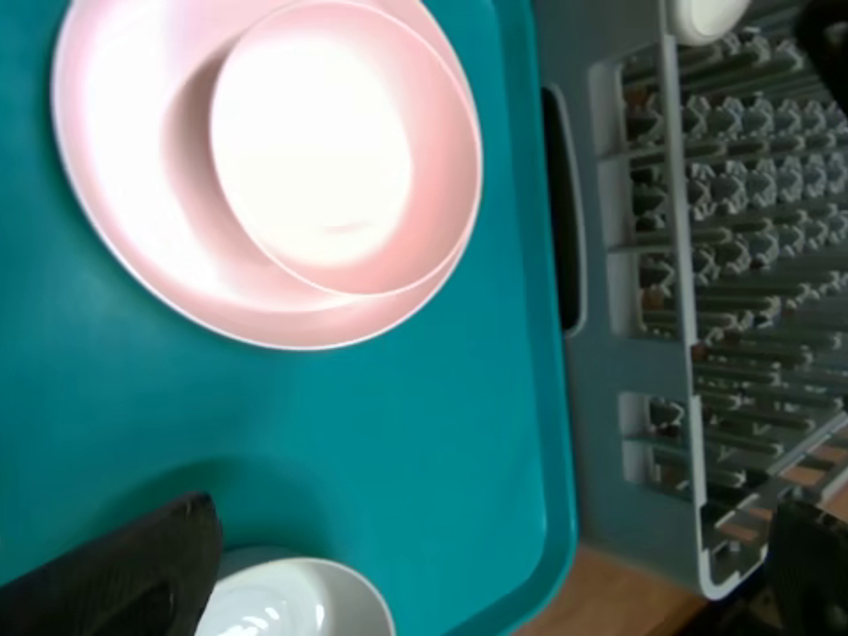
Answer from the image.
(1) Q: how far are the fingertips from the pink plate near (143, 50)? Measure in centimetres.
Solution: About 23.9cm.
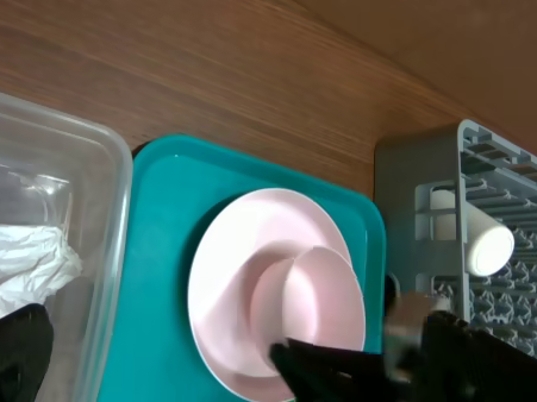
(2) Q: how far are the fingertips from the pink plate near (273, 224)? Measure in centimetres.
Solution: About 28.3cm.
